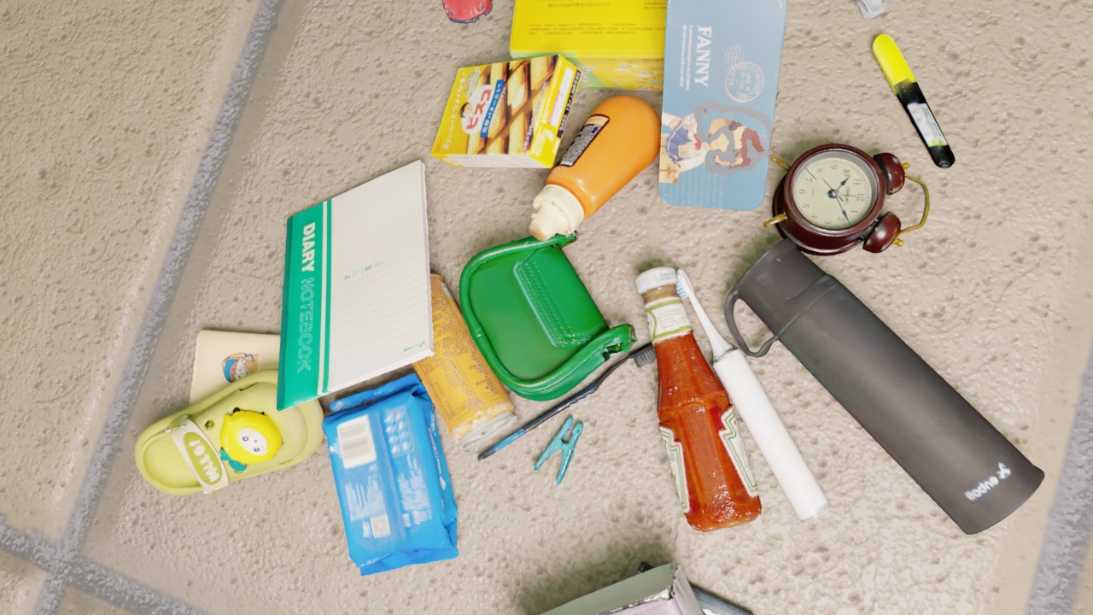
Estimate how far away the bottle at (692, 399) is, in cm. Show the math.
Edge pixels: (650, 268), (725, 528)
Real span across the line of sight ≈ 21.3 cm
Apparent span = √((725 - 650)² + (528 - 268)²) = 271 px
Focal length ≈ 780 px
Distance = focal length × real span / apparent span = 780 × 21.3 / 271 = 61.3 cm
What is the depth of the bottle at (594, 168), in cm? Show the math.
Edge pixels: (643, 101), (544, 241)
Real span across the line of sight ≈ 14.1 cm
Apparent span = √((643 - 544)² + (241 - 101)²) = 171 px
Distance = focal length × real span / apparent span = 780 × 14.1 / 171 = 64.3 cm
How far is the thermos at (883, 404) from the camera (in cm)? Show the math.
Edge pixels: (741, 275), (1022, 505)
Real span across the line of sight ≈ 27.4 cm
Apparent span = √((1022 - 741)² + (505 - 275)²) = 363 px
Distance = focal length × real span / apparent span = 780 × 27.4 / 363 = 58.9 cm
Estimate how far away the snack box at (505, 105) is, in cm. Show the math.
Edge pixels: (431, 154), (579, 72)
Real span across the line of sight ≈ 14.6 cm
Apparent span = √((579 - 431)² + (154 - 72)²) = 169 px
Distance = focal length × real span / apparent span = 780 × 14.6 / 169 = 67.4 cm
